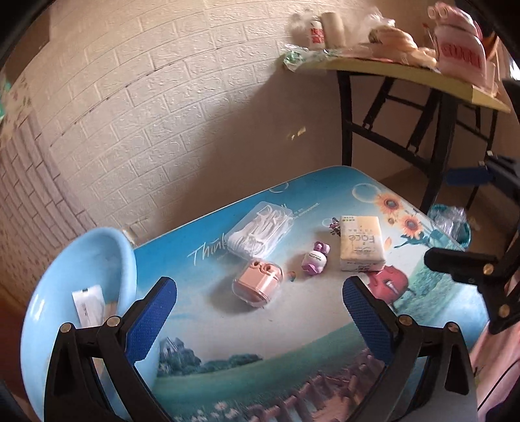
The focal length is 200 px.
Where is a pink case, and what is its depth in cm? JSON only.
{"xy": [258, 286], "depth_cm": 17.3}
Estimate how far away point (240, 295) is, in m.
0.178
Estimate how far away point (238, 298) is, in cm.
19.7
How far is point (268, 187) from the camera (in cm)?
81.1
